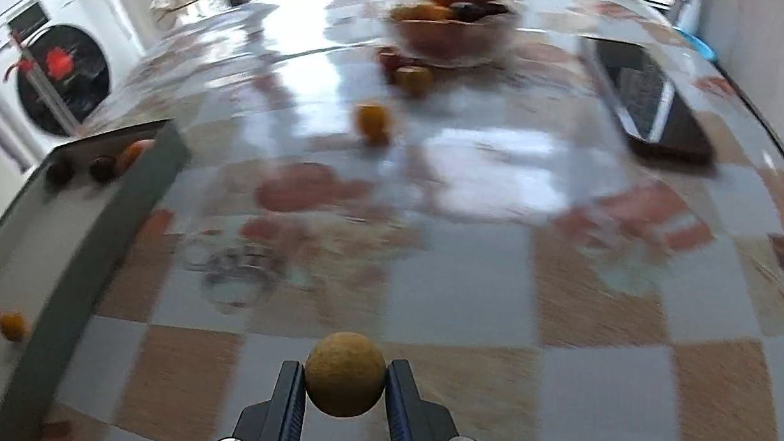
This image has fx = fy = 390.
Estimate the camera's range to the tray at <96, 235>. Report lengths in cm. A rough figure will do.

Approx. 21 cm

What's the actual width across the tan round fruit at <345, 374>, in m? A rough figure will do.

Approx. 0.02 m

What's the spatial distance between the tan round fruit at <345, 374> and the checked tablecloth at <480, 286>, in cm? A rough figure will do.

Approx. 9 cm

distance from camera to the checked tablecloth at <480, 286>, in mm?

Approx. 167 mm

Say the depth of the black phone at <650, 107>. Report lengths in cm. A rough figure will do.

Approx. 19 cm

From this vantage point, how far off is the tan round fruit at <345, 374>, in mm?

Approx. 108 mm

